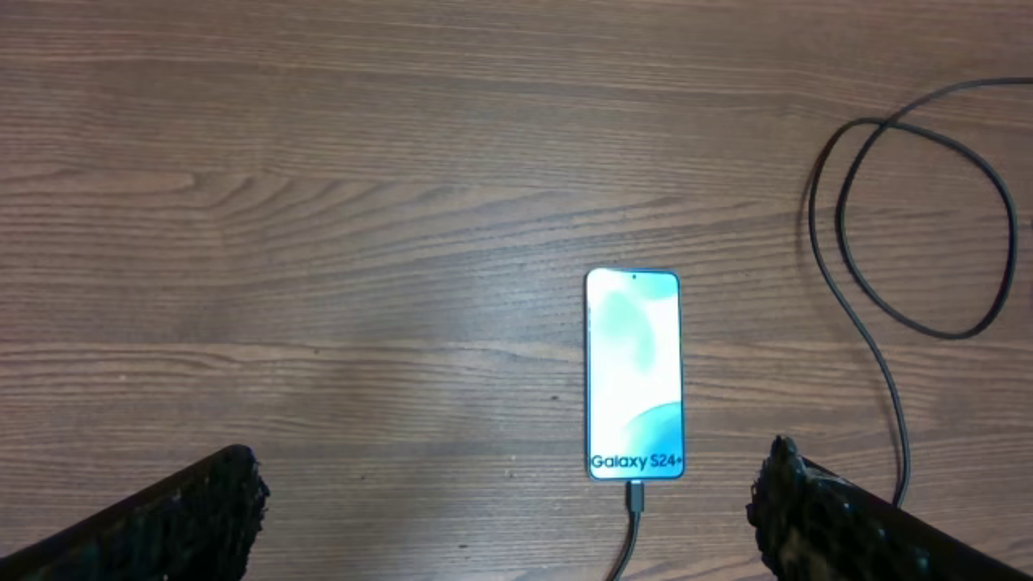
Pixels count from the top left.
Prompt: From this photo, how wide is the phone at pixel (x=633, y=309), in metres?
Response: 0.075 m.

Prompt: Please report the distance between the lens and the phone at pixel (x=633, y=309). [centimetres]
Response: 40.8 cm.

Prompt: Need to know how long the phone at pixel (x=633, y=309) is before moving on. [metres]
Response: 0.158 m.

